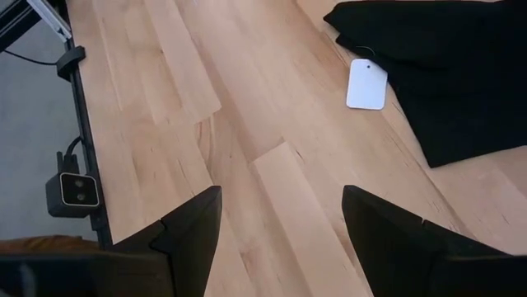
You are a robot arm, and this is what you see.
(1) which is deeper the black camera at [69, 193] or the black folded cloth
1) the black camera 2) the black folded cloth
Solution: 1
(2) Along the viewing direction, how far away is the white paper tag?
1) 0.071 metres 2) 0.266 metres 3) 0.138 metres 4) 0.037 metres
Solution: 2
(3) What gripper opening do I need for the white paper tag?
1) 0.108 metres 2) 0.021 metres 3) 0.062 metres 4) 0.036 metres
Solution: 4
